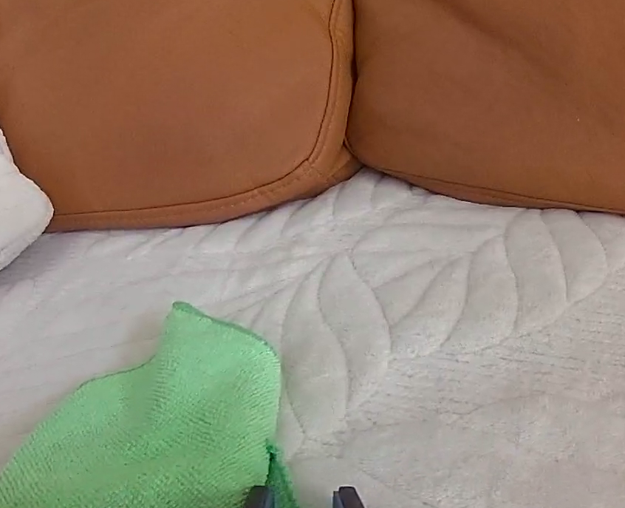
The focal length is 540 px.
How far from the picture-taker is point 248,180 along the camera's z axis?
330mm

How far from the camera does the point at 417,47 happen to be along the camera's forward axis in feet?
1.06

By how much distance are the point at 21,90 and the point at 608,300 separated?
0.44m

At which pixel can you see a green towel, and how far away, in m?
[166,435], 0.176 m

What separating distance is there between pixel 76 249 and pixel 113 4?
190 mm

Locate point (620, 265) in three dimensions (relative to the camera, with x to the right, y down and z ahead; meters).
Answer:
(0.147, -0.001, 0.236)

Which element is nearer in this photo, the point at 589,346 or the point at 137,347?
the point at 589,346

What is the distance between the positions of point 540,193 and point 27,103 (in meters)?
0.38

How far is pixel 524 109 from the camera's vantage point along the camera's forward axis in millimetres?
289

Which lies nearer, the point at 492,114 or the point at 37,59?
the point at 492,114

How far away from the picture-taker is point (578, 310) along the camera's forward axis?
21.7cm

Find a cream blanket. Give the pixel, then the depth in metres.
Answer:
(535, 376), 0.192 metres

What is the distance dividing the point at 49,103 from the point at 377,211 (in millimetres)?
265

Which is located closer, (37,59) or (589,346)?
(589,346)

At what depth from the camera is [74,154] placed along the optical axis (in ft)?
1.19

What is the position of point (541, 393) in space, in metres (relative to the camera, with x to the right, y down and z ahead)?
(0.083, 0.047, 0.183)

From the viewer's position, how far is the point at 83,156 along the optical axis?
361 millimetres

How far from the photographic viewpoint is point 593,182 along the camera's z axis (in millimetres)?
270

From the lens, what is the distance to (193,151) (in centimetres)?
33.6
